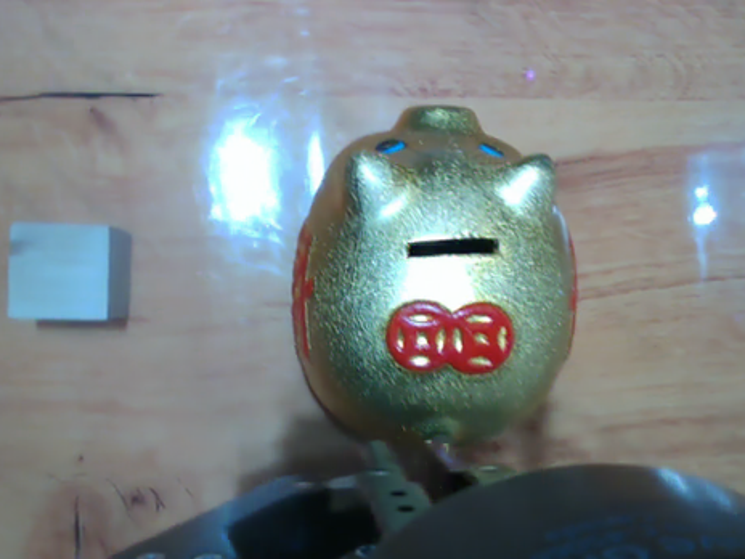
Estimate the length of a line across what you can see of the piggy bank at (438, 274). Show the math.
True span ≈ 12.3 cm
Edge pixels: (294, 274), (574, 274)
Span in pixels = 574 - 294 = 280 px
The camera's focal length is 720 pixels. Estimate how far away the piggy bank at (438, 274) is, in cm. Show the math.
Depth = focal length · true span / span in pixels = 720 · 12.3 / 280 = 31.6 cm
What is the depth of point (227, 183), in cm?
41.6
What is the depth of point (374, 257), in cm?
30.2
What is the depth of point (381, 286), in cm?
29.9
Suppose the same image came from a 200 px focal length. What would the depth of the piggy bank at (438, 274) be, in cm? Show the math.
Depth = focal length · true span / span in pixels = 200 · 12.3 / 280 = 8.8 cm
